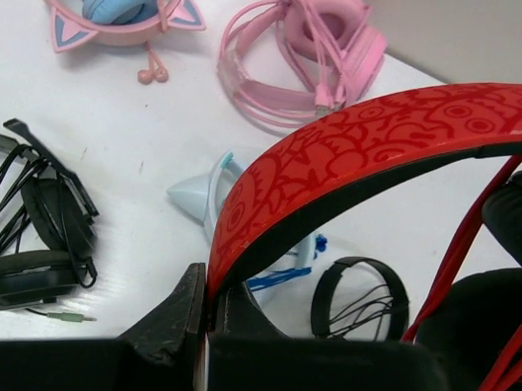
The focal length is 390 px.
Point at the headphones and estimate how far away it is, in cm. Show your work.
Position in the image: (323, 28)
Edge pixels: (224, 86), (369, 26)
Span in the image = √((369 - 224)² + (86 - 26)²) = 157 px
Actual span ≈ 19.6 cm
Depth = focal length × actual span / span in the image = 390 × 19.6 / 157 = 48.7 cm
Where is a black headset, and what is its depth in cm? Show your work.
Position in the image: (29, 278)
Edge pixels: (7, 121), (7, 308)
Span in the image = 308 - 121 = 187 px
Actual span ≈ 16.3 cm
Depth = focal length × actual span / span in the image = 390 × 16.3 / 187 = 34.0 cm
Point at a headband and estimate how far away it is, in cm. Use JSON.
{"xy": [362, 150], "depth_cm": 9.2}
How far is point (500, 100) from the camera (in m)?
0.088
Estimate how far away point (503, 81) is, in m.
0.613
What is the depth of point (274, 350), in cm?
3.4
